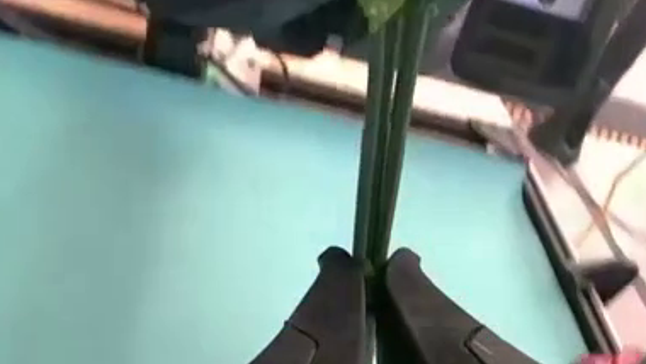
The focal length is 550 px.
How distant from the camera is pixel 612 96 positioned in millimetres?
3157

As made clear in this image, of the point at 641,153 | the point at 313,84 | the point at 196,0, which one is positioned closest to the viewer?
the point at 196,0

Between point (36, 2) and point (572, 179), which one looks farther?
point (572, 179)

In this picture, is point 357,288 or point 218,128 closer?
point 357,288

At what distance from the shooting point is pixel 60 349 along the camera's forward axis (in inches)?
12.10

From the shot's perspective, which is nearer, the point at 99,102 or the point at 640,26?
the point at 99,102

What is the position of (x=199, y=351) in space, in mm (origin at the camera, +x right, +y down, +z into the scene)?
(-75, 103, 334)

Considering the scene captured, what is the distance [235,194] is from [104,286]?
0.13m

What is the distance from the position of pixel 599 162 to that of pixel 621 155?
0.23 m

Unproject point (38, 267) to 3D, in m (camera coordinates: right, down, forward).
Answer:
(-0.178, 0.054, 0.341)

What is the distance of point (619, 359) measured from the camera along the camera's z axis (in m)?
0.26

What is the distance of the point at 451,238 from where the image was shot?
0.48 m

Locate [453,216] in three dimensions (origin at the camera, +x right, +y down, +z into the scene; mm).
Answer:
(120, 32, 510)

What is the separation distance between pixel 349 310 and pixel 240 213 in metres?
0.36

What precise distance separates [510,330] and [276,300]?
187mm

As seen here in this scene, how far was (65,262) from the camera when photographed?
1.147 ft

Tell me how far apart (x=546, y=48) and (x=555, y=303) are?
356 mm

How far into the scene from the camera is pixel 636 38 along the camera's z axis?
2.32 meters

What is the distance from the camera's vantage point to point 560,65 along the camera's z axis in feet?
0.55

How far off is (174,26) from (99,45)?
0.08 m

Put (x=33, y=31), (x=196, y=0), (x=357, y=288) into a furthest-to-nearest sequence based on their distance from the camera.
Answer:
(x=33, y=31)
(x=196, y=0)
(x=357, y=288)

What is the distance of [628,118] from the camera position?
3.07m

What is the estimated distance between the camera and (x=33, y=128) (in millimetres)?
429
